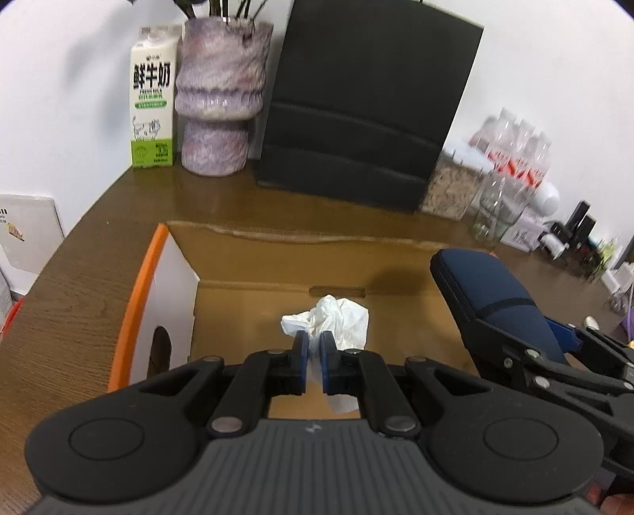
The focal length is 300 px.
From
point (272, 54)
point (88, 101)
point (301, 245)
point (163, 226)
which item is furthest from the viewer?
point (88, 101)

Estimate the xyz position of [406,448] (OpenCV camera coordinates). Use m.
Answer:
(0.019, 0.038, 0.050)

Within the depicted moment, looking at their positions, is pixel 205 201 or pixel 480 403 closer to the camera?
pixel 480 403

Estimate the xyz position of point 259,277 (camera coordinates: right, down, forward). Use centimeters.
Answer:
(-5.2, 1.1, 27.1)

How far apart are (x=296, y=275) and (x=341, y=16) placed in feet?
1.064

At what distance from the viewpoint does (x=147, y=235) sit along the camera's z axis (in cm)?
30.2

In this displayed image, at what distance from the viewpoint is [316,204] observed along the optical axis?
0.421m

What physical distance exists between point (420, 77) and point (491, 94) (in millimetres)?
223

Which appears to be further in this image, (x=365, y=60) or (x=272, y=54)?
(x=272, y=54)

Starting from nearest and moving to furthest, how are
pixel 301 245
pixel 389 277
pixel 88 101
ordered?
pixel 301 245
pixel 389 277
pixel 88 101

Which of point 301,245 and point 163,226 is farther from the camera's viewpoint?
point 301,245

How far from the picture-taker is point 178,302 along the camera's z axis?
0.697ft

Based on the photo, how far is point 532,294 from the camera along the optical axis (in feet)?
1.247

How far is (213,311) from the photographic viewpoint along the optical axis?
24.6 cm

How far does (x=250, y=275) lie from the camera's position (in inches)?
10.56

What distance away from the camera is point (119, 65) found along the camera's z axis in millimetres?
360

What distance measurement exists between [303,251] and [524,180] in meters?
0.514

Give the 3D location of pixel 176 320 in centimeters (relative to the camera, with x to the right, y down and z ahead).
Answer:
(-10.4, 4.1, 20.2)

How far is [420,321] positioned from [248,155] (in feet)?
1.236

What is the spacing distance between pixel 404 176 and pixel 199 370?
1.349 feet

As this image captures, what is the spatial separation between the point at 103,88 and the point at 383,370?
643 mm

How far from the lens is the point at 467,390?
0.244 feet

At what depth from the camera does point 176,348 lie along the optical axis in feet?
0.628
